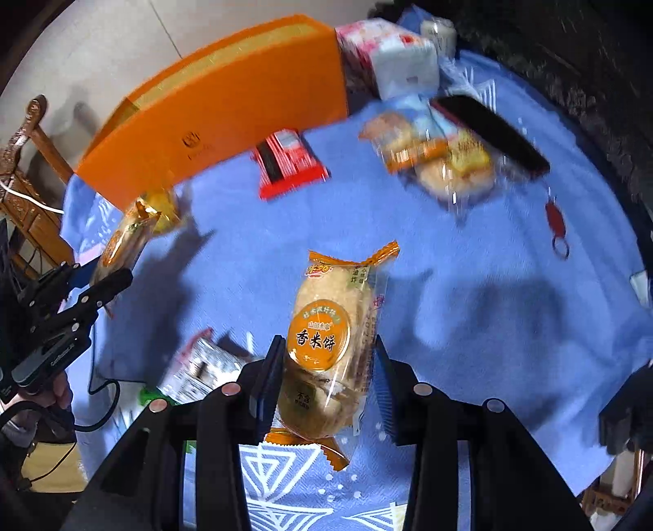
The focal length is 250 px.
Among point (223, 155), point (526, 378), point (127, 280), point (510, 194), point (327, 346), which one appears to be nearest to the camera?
point (327, 346)

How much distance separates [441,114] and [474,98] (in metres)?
0.080

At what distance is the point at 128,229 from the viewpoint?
0.169m

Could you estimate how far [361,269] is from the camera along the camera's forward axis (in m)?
0.110

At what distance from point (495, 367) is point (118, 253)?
0.308 meters

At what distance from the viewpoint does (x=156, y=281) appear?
0.721ft

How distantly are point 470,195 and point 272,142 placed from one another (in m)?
0.191

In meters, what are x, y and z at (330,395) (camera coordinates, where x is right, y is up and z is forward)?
(0.001, -0.046, 0.093)

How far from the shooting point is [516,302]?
0.501 ft

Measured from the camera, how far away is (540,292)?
0.150 meters

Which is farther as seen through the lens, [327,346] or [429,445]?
[327,346]

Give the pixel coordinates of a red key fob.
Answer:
(555, 221)

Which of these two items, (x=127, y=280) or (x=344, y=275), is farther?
(x=127, y=280)

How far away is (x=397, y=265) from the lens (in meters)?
0.181

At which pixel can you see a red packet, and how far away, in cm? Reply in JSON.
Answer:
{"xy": [290, 163], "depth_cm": 21.2}

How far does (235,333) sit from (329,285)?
0.111 m

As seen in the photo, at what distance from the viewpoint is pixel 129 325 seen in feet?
0.683

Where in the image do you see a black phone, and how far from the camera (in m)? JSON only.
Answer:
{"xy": [490, 131], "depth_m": 0.209}

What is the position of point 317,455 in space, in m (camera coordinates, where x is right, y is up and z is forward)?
(-0.007, -0.119, 0.139)

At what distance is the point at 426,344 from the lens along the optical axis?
0.516ft
